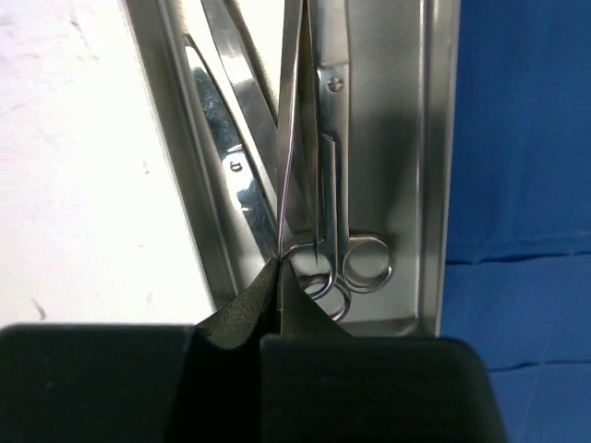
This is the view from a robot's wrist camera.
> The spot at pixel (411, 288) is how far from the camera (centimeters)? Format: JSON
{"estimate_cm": 16.6}
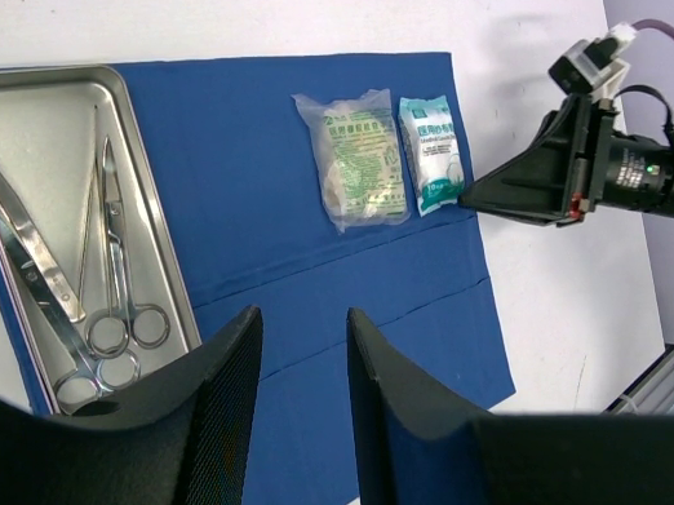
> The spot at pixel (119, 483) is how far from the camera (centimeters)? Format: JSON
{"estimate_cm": 5.2}
